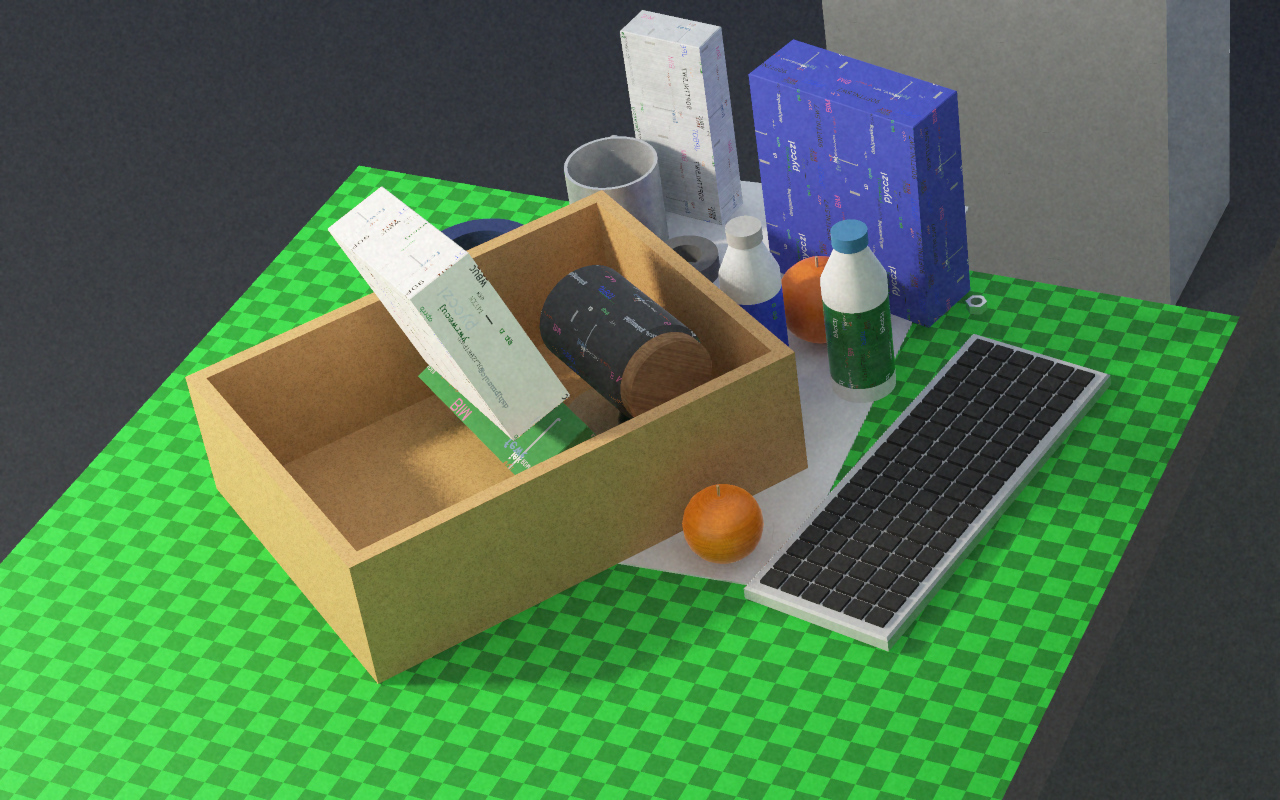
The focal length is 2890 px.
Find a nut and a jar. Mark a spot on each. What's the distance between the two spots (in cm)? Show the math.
Nut: pixel (976, 304), depth ≈ 250.0 cm
Jar: pixel (621, 341), depth ≈ 230.3 cm
Gap across the image ≈ 30.9 cm
Depth gap = 250.0 - 230.3 = 19.7 cm
Total distance = √(gap across the image² + depth gap²) = √(30.9² + 19.7²) = 36.6 cm
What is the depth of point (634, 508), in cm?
227.2
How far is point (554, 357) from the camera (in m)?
2.510
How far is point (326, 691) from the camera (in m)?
2.222
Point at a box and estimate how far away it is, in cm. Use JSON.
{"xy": [864, 171], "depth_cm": 242.2}
